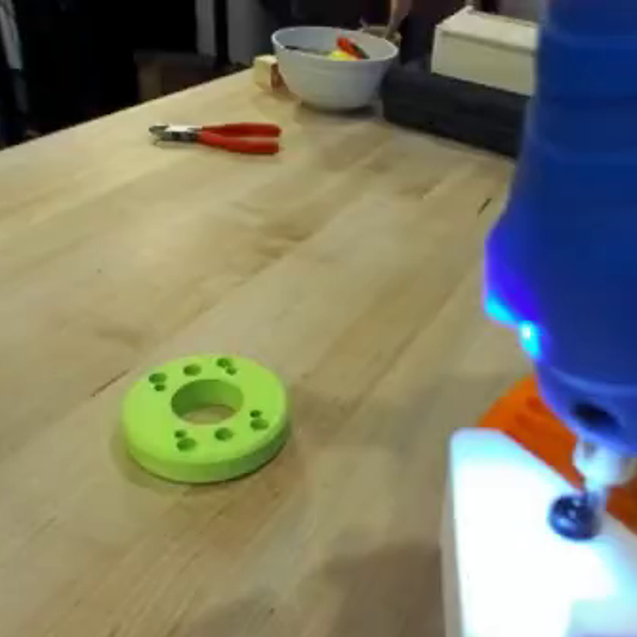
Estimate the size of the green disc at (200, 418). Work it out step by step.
Real span ≈ 8.5 cm
Edges: (123, 418), (287, 418)
Apparent span = 287 - 123 = 164 px
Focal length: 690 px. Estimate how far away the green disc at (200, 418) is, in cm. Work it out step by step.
Distance = focal length × real span / apparent span = 690 × 8.5 / 164 = 35.8 cm
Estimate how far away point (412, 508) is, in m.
0.365
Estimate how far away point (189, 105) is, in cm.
81.7
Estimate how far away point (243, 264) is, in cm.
54.2
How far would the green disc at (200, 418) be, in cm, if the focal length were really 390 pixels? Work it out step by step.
Distance = focal length × real span / apparent span = 390 × 8.5 / 164 = 20.2 cm
